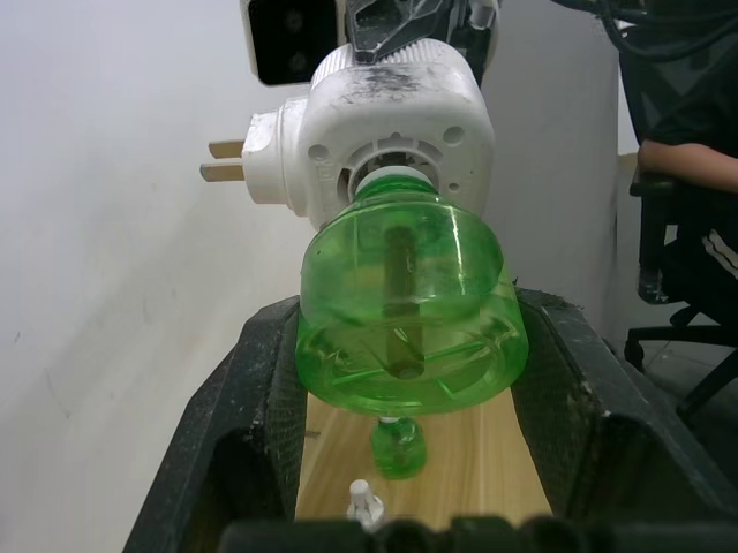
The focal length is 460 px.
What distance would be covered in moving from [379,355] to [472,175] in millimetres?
61

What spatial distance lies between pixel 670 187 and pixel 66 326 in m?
0.957

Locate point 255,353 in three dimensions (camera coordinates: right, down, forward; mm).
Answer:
(-18, 13, 74)

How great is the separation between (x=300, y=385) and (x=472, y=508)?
11.57 inches

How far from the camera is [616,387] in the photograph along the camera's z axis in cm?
6.3

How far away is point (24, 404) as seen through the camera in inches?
9.99

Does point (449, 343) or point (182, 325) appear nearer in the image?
point (449, 343)

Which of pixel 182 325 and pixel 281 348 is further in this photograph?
pixel 182 325

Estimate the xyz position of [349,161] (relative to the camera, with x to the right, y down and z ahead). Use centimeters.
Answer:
(-0.5, -2.8, 11.3)

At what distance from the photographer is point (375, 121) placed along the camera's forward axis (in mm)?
106

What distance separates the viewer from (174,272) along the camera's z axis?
379 mm

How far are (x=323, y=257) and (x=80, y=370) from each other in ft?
0.914

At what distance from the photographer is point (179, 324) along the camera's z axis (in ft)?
1.243

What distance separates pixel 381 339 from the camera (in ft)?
0.246

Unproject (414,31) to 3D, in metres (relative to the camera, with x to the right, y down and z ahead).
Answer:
(0.013, -0.066, 0.124)

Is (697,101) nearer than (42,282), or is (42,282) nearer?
(42,282)

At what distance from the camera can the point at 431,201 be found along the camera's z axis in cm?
8.6

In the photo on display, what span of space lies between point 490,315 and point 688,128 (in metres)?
0.975

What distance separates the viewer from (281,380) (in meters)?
0.072

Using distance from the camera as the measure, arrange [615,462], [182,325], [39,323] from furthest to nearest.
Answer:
[182,325]
[39,323]
[615,462]

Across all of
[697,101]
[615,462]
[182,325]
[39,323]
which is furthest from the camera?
[697,101]

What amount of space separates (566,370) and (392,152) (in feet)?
0.214

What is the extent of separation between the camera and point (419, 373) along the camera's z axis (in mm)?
81
